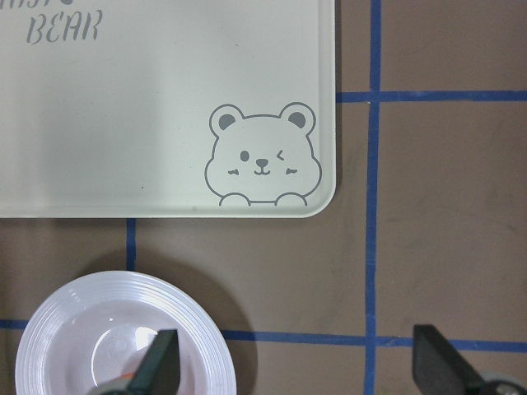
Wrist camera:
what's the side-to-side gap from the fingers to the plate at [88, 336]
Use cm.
19.2 centimetres to the left
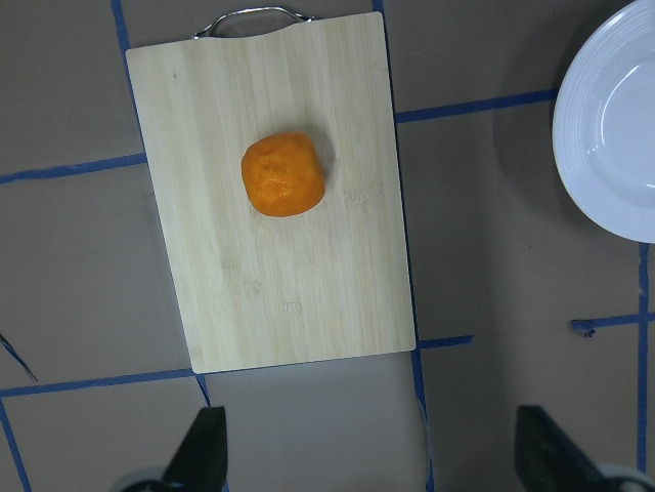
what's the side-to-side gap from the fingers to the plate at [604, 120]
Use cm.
23.9 centimetres to the right
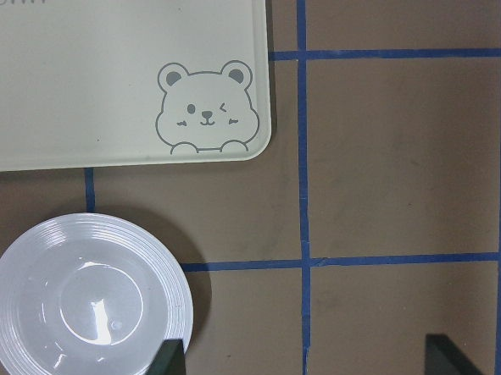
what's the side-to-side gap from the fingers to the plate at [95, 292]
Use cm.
21.7 centimetres to the left
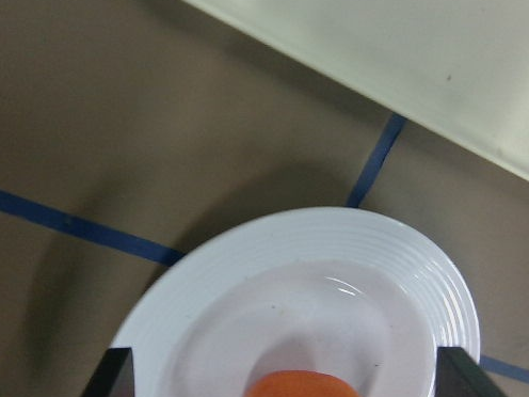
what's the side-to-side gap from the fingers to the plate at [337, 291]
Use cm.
4.0 centimetres to the right
